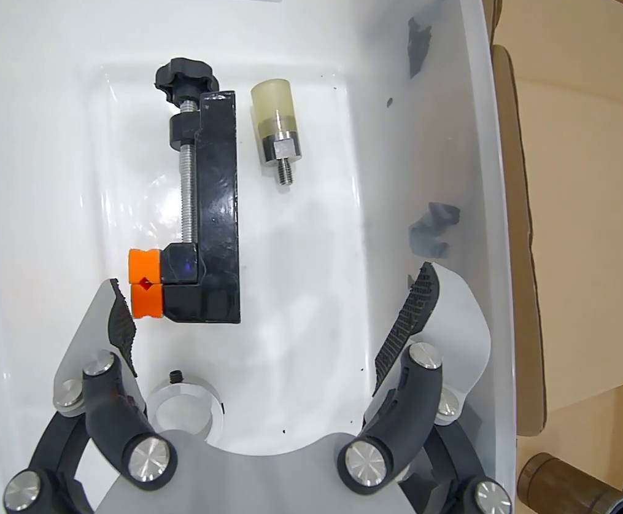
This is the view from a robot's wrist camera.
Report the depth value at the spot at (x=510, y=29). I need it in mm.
Approx. 186 mm
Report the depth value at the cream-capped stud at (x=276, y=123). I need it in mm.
Approx. 186 mm
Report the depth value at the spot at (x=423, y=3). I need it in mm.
Approx. 154 mm
